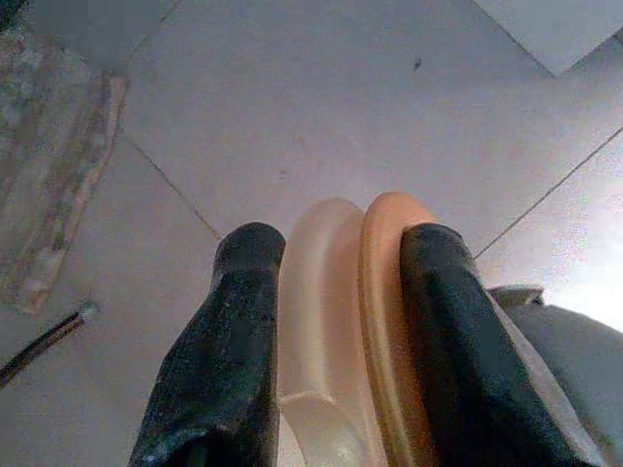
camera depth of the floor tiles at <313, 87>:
66.6 centimetres
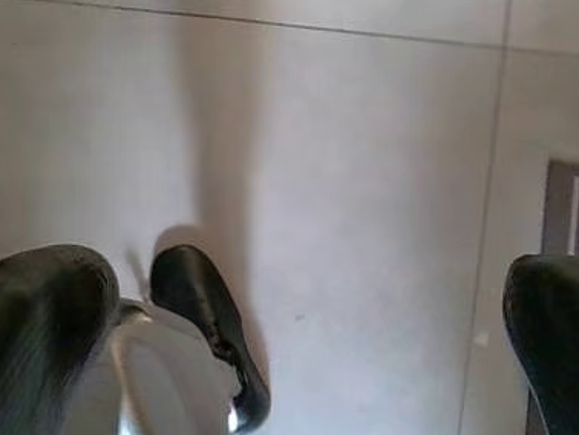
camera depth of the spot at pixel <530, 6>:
62.9 centimetres
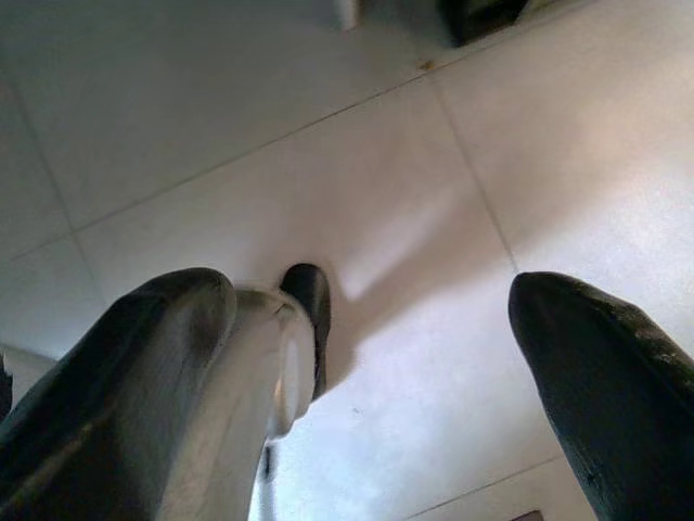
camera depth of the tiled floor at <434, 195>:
59.7 centimetres
